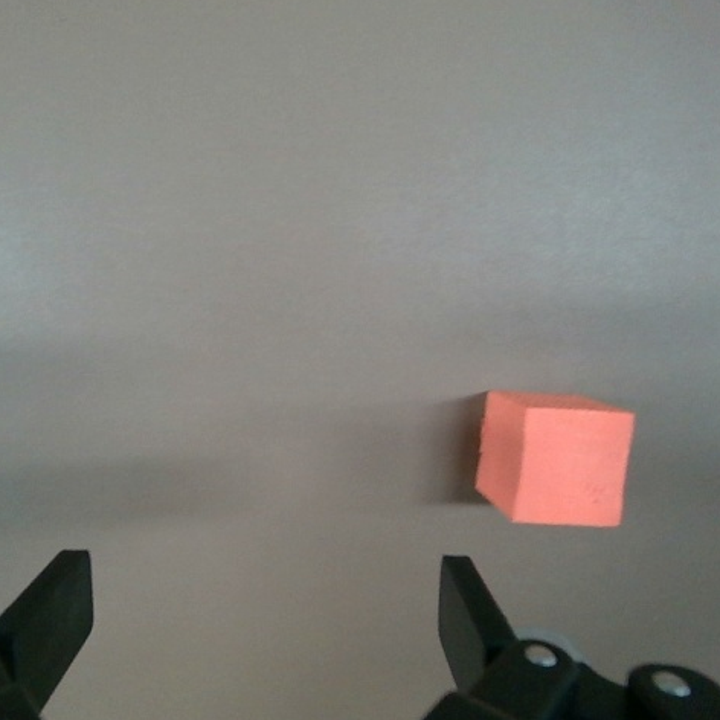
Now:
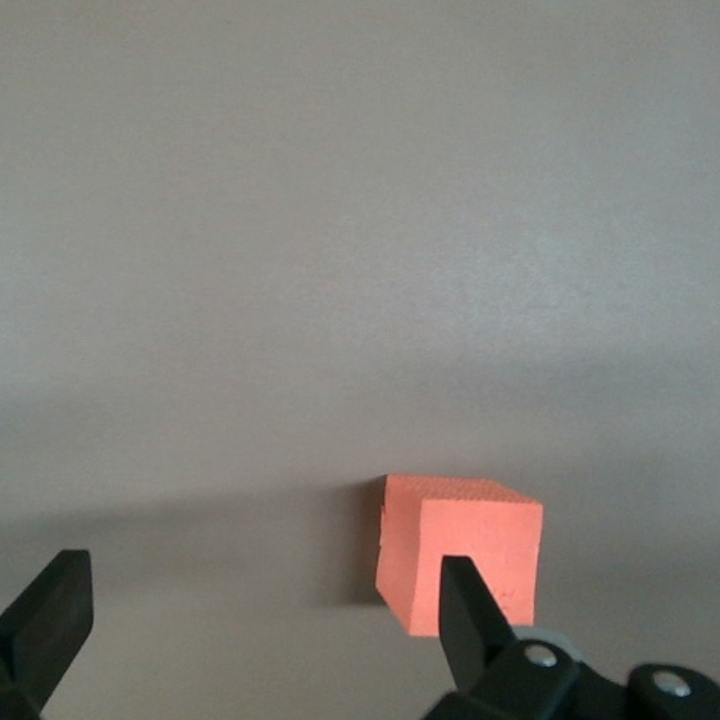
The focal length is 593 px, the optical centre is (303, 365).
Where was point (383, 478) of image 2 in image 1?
[483, 394]
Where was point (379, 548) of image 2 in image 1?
[478, 455]
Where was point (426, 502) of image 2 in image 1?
[529, 411]
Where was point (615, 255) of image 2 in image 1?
[710, 187]
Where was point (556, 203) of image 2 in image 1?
[653, 139]
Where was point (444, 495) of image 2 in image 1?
[544, 406]
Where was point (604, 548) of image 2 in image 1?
[685, 459]
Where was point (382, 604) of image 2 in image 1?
[483, 501]
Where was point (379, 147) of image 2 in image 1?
[485, 91]
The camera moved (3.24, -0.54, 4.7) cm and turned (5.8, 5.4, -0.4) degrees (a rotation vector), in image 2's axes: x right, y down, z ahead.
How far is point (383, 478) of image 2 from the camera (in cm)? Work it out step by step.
Match in image 1: (483, 394)
Lens distortion: small
With the camera's turn undone = (483, 394) rotated by (-5.8, -5.4, 0.4) degrees = (425, 454)
Shift in x = 425 - 383 = 42 px
Pixels from centre = 425 - 303 = 122 px
Depth = (focal length × move right - pixels from centre × move ahead) / shift = (593 × 3.24 - 122 × 4.7) / 42 = (1921.32 - 573.4) / 42 = 1347.92 / 42 = 32.1 cm
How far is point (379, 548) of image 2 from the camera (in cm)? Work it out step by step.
Match in image 1: (478, 455)
Lens distortion: small
With the camera's turn undone = (478, 455) rotated by (-5.8, -5.4, 0.4) degrees = (421, 516)
Shift in x = 421 - 379 = 42 px
Pixels from centre = 421 - 303 = 118 px
Depth = (focal length × move right - pixels from centre × move ahead) / shift = (593 × 3.24 - 118 × 4.7) / 42 = (1921.32 - 554.6) / 42 = 1366.72 / 42 = 32.5 cm
